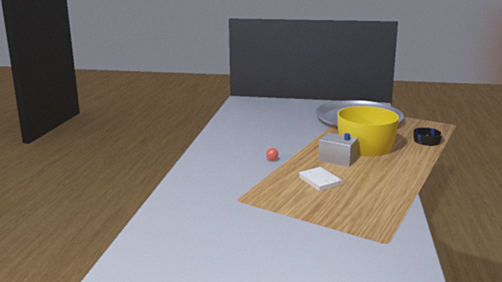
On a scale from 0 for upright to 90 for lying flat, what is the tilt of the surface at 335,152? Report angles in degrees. 0
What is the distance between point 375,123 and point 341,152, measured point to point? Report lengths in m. 0.190
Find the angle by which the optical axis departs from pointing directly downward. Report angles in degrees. 68
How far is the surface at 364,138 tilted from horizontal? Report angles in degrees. 83
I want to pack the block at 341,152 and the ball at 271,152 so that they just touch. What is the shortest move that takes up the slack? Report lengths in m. 0.088
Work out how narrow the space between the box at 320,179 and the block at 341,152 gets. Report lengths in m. 0.052
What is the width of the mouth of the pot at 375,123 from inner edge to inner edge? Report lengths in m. 0.133
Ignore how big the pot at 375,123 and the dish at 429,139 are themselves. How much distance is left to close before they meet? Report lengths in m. 0.063
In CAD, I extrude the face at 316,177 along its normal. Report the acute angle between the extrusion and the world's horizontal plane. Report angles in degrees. 89
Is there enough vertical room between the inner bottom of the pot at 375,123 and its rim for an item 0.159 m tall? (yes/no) no
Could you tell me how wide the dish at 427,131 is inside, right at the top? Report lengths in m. 0.062
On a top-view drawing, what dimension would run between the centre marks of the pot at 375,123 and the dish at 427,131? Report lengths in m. 0.160
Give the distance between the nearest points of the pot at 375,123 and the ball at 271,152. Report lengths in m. 0.156
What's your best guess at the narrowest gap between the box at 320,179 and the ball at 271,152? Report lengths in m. 0.087
